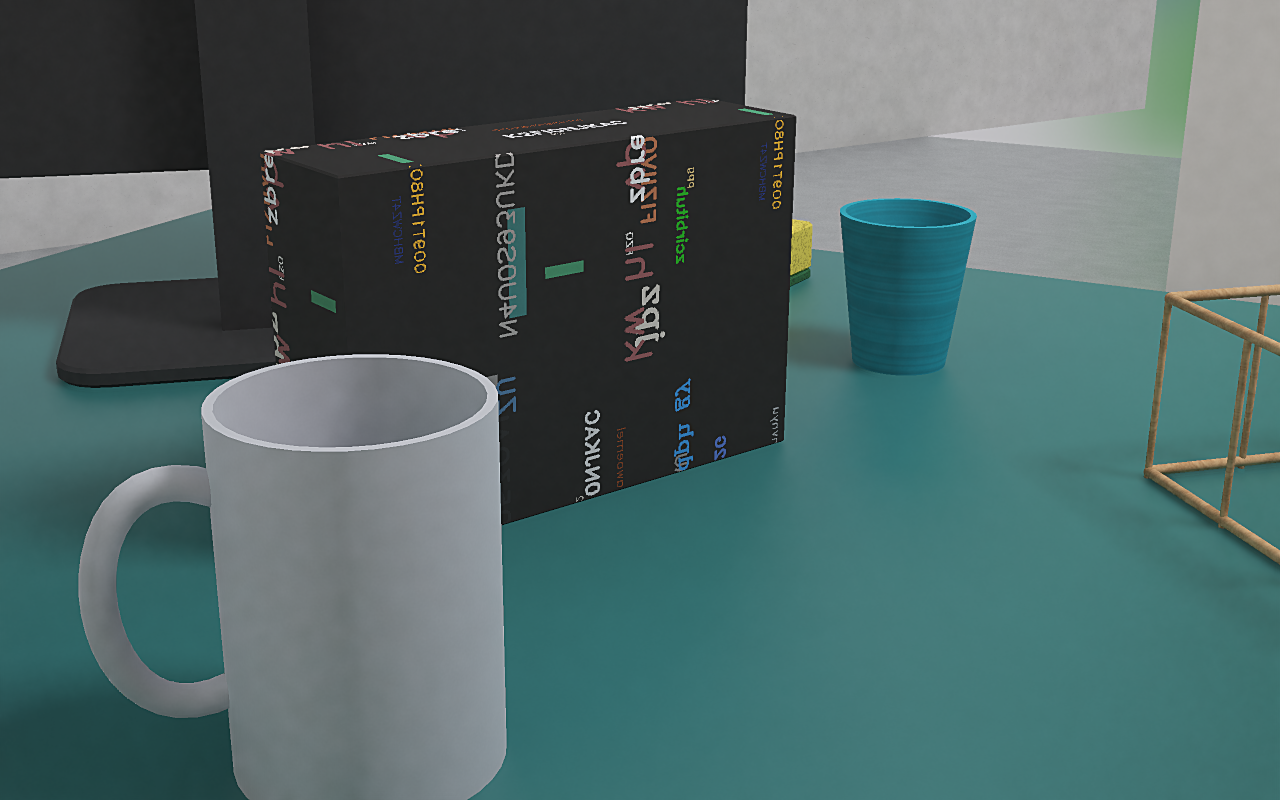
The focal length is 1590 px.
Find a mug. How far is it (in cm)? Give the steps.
Pixel: (337, 579)
Edges: (78, 585), (501, 574)
Size in the image = √((501 - 78)² + (585 - 574)²) = 423 px
Real size ≈ 11.5 cm
Distance = focal length · real size / size in the image = 1590 · 11.5 / 423 = 43.2 cm
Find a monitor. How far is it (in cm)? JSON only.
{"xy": [298, 93], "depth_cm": 82.3}
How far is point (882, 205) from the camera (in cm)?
84.6
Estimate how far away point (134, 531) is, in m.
0.630
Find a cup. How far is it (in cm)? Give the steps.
Pixel: (904, 280)
Edges: (846, 287), (961, 287)
Size in the image = 961 - 846 = 115 px
Real size ≈ 5.8 cm
Distance = focal length · real size / size in the image = 1590 · 5.8 / 115 = 80.2 cm
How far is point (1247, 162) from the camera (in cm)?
326.7
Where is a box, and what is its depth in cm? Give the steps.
Pixel: (558, 279)
Edges: (521, 120), (567, 505)
Size in the image = √((567 - 521)² + (505 - 120)²) = 388 px
Real size ≈ 15.8 cm
Distance = focal length · real size / size in the image = 1590 · 15.8 / 388 = 64.7 cm
